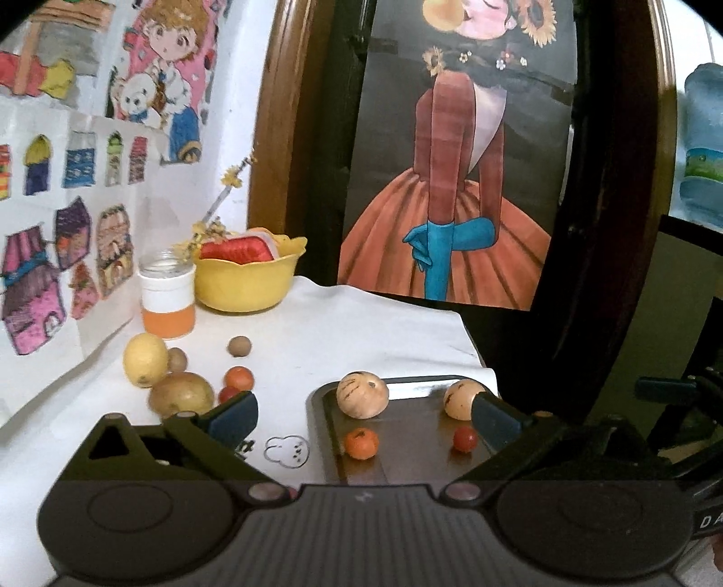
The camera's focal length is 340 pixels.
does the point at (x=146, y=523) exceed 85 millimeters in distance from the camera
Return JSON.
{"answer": false}

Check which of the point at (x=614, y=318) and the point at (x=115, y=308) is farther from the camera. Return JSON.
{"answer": "point at (x=614, y=318)"}

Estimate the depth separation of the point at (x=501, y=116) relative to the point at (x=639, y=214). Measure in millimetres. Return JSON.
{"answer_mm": 115}

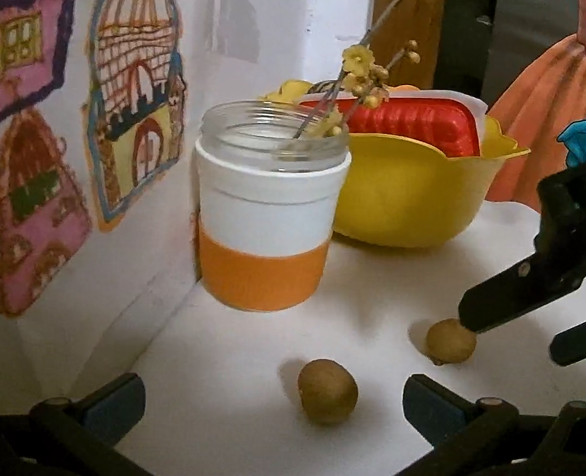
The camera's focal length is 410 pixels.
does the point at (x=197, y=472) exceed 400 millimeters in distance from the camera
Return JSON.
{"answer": false}

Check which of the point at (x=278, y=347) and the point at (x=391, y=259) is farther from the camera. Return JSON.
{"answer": "point at (x=391, y=259)"}

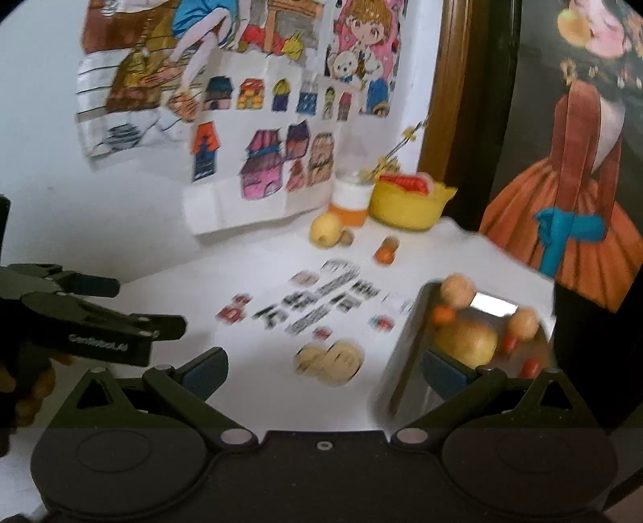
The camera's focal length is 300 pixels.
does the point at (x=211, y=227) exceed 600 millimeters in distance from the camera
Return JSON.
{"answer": false}

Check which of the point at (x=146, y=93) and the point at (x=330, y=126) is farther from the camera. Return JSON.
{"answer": "point at (x=330, y=126)"}

